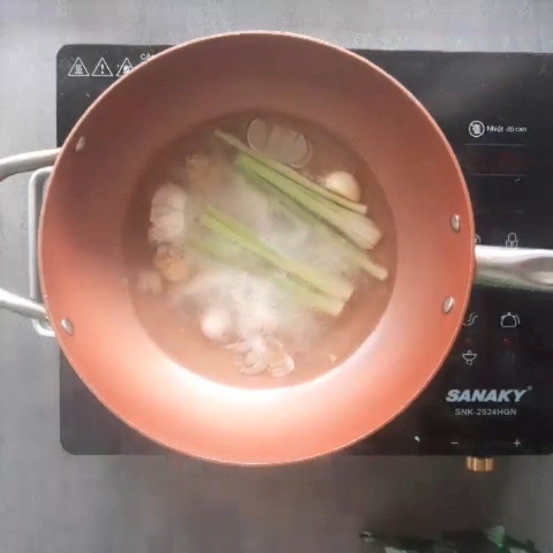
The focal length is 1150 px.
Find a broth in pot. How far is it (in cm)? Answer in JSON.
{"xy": [260, 249], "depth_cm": 76.8}
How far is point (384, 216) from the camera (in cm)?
76.3
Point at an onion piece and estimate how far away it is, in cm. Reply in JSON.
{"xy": [278, 142], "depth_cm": 76.4}
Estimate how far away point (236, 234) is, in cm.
76.5
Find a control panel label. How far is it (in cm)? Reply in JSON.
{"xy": [486, 395], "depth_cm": 75.4}
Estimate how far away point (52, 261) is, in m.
0.684
